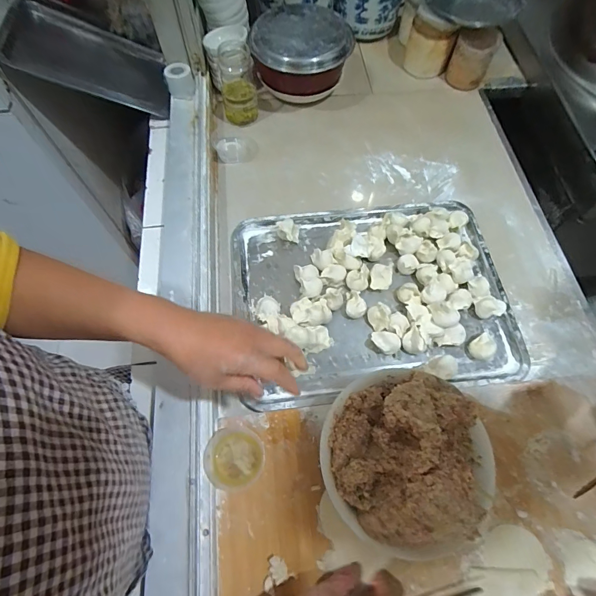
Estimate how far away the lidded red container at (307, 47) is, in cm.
74.7
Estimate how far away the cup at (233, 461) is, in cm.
45.3
